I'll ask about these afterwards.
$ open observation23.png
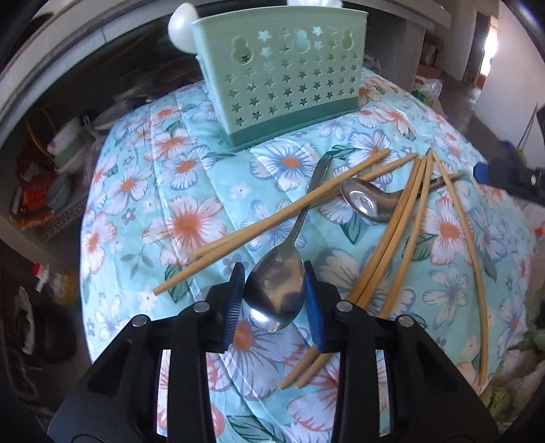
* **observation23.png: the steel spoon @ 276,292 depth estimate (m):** 0.10
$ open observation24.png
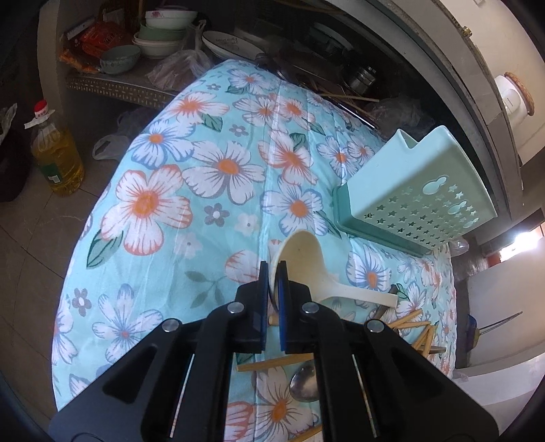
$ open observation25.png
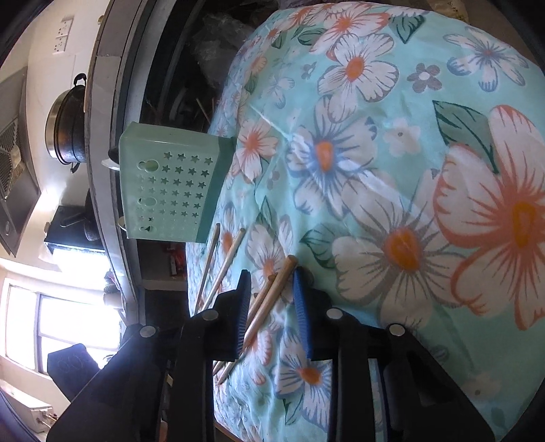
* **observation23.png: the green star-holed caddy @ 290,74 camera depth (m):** 0.17
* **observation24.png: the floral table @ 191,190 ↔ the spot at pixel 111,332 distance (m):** 0.11
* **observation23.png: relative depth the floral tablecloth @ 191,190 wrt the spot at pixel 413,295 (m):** 0.06
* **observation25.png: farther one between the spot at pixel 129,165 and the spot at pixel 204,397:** spot at pixel 129,165
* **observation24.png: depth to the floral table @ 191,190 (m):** 0.14
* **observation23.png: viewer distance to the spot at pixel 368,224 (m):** 0.15
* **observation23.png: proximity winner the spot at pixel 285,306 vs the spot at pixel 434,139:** spot at pixel 285,306
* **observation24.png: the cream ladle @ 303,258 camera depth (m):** 0.13
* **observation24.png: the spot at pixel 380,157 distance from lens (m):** 0.17
